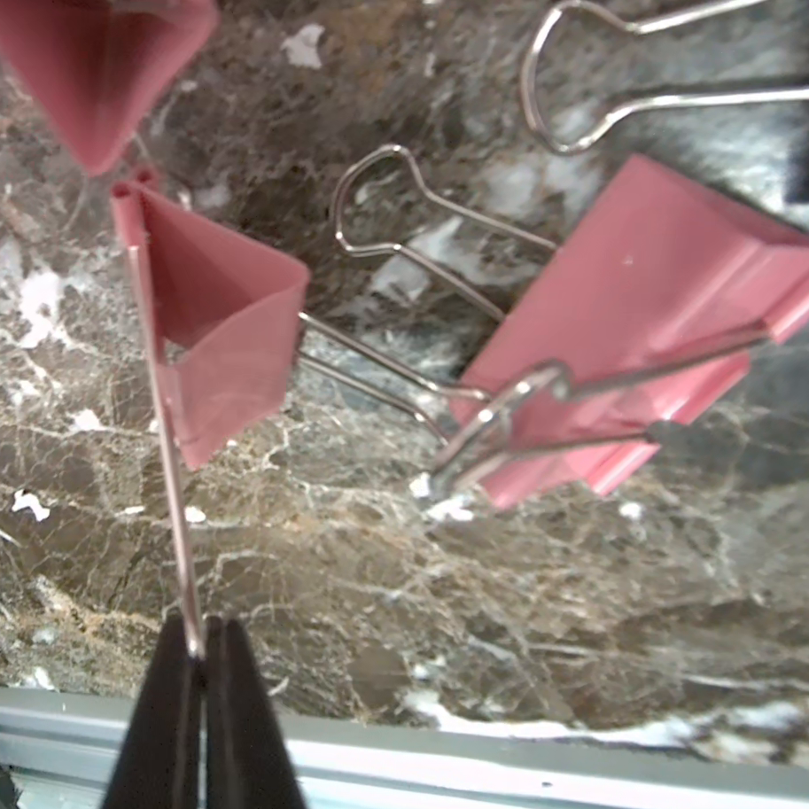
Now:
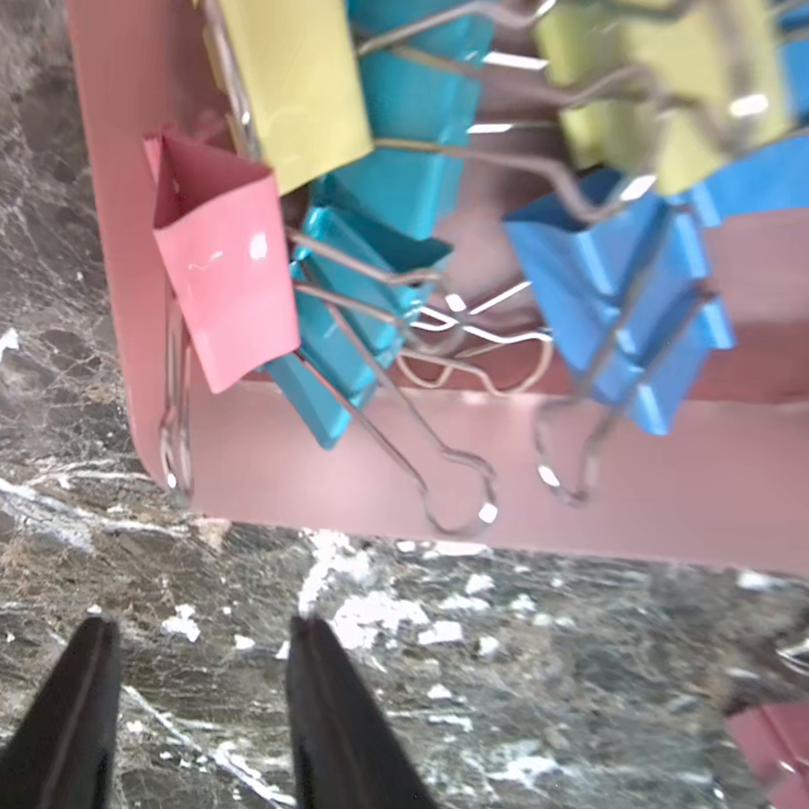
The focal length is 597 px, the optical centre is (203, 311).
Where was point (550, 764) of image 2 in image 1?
[53, 282]
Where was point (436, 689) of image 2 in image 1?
out of view
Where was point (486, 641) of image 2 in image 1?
out of view
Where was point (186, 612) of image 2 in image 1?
out of view
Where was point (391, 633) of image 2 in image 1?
out of view
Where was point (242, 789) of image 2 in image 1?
out of view
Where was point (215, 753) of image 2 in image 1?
out of view
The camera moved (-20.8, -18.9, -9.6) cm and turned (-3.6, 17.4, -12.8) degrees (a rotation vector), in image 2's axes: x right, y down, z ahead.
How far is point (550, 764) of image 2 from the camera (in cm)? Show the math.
In image 1: (53, 282)
Lens distortion: small, but non-square pixels can throw off triangulation
Depth by eye ≈ 22.5 cm
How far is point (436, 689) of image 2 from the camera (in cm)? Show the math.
In image 1: out of view, so can't triangulate
Depth by eye ≈ 21.9 cm
